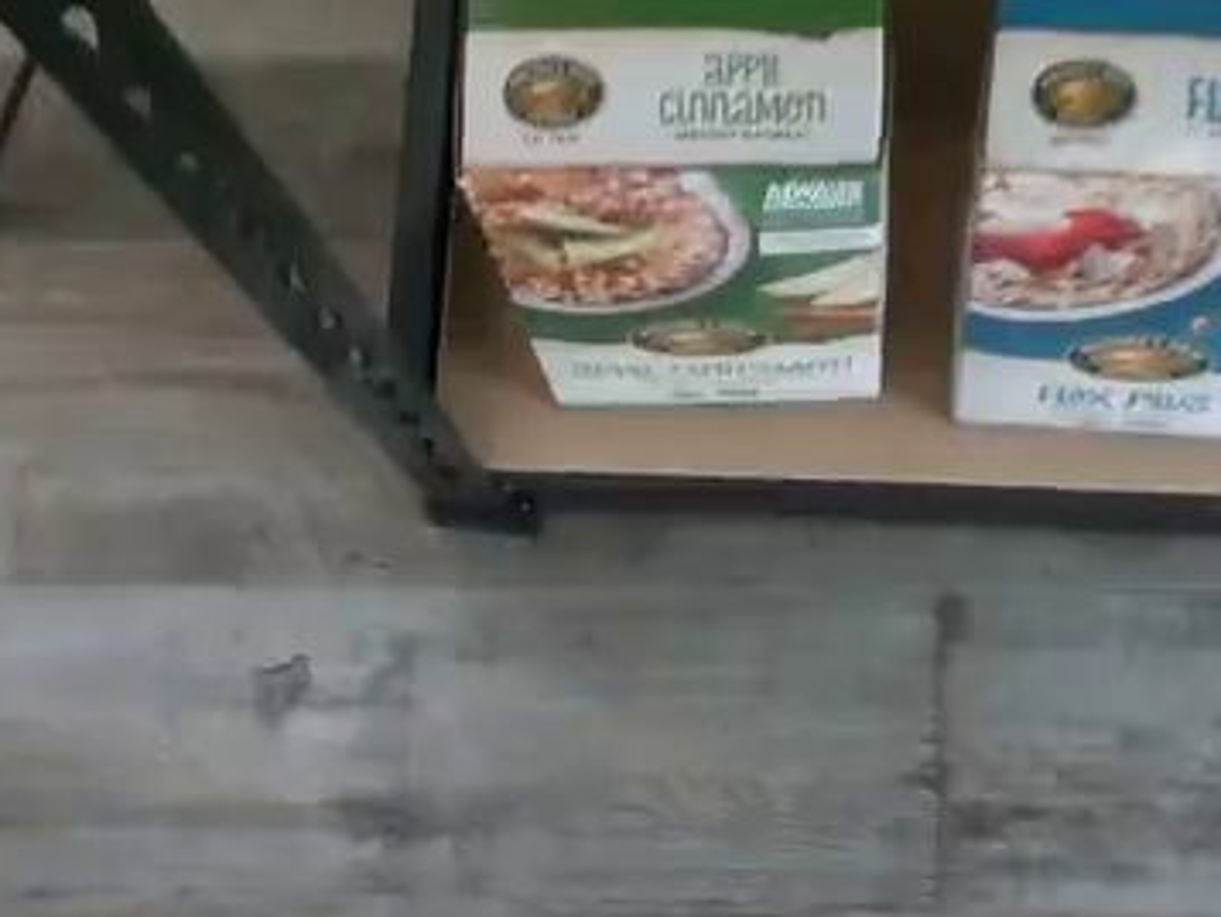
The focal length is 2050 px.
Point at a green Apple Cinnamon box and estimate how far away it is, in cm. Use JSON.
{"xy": [672, 135], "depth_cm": 60.0}
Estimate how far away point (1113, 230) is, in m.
0.620
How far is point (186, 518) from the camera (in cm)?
89.2
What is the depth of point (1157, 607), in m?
0.855
